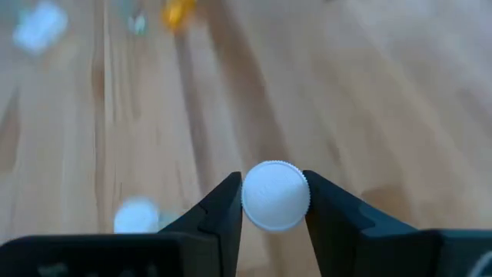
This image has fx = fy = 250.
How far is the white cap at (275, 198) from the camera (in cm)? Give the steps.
Physical size ≈ 2.6 cm
Opposite edges: (275, 161), (275, 231)
Apparent size = 231 - 161 = 70 px
Distance from the camera = focal length · physical size / apparent size = 250 · 2.6 / 70 = 9.3 cm
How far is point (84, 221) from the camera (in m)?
0.221
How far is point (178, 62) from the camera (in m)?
0.290
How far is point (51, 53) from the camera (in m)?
0.314
